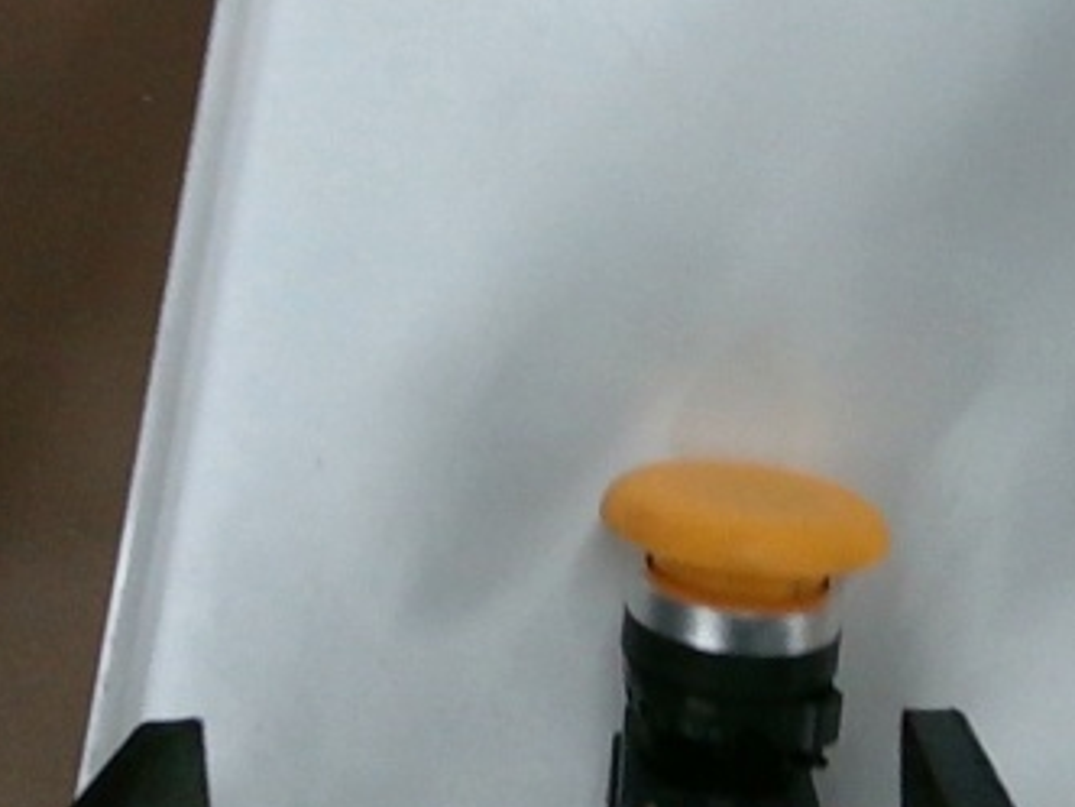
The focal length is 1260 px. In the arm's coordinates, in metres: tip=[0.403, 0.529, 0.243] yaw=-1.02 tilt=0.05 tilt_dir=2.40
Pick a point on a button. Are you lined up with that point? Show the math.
Button: pixel (736, 704)
Going straight down, the gripper lands at: (592, 568)
Gap right in the picture ≈ 0.025 m
Gap up in the picture ≈ -0.007 m
Picture right, in the arm's axes = (cos(yaw), sin(yaw)) = (cos(-1.02), sin(-1.02)) = (0.523, -0.852)
Picture up, in the arm's axes = (-sin(yaw), cos(yaw)) = (0.852, 0.523)
Move = gap right × picture right + gap up × picture up = 0.025 × (0.523, -0.852) + (-0.007) × (0.852, 0.523) = (0.007, -0.025) m
New position = tip + move = (0.403, 0.529) + (0.007, -0.025) = (0.410, 0.504) m
Distance to move = √(0.007² + (-0.025)²) = 0.026 m
Lined up (within 0.02 m)? 0.026 ≥ 0.02, so no
